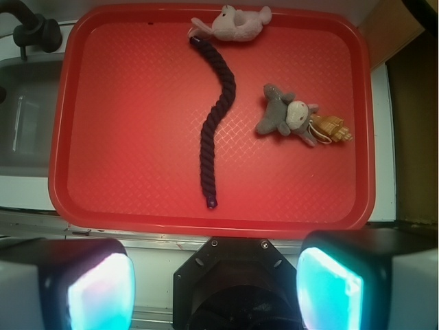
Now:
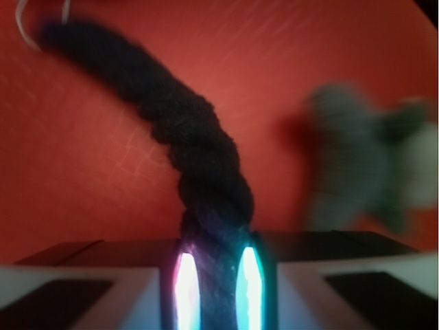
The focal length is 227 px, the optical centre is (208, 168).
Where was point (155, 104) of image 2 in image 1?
[222, 77]
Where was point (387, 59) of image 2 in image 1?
[314, 88]
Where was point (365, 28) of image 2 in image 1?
[308, 74]
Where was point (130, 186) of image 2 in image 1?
[205, 100]
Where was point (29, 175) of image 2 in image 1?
[176, 87]
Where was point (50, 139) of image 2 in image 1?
[187, 79]
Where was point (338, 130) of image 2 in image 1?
[271, 97]
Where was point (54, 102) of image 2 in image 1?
[192, 69]
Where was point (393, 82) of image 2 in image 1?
[314, 97]
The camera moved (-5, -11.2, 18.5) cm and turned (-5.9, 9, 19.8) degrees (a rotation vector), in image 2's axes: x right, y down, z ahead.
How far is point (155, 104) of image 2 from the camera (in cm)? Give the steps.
Match in image 1: (222, 77)
Lens distortion: small
Corrected for the turn = (222, 77) rotated by (5.9, -9, -19.8) degrees = (149, 55)
Parallax in y = 55 − 104 = -49 px
Pixels from centre = 55 − 168 = -113 px
Depth = (focal length × move down − pixels from centre × move ahead) / parallax = (227 × (-11.2) − (-113) × 18.5) / (-49) = (-2542.4 − (-2090.5)) / (-49) = -451.9 / (-49) = 9.2 cm
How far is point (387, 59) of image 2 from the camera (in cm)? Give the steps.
Match in image 1: (314, 88)
Lens distortion: too large to triangulate
Estimated depth ≈ 11.2 cm
